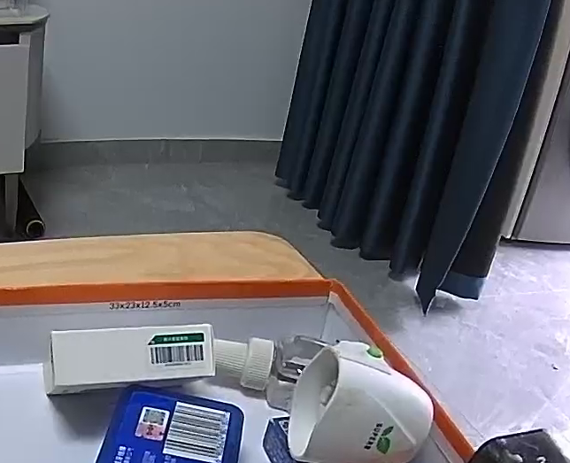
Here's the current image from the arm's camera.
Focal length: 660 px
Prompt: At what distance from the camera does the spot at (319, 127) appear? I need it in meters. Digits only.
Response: 1.586

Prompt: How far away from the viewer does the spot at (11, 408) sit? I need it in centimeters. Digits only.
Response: 30.1

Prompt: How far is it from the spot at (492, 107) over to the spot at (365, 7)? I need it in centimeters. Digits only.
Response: 44.5

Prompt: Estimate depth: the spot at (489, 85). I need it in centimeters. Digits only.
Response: 113.2

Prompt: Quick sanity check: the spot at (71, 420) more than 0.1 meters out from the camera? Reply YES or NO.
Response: YES

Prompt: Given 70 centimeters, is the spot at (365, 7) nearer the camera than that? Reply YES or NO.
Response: NO

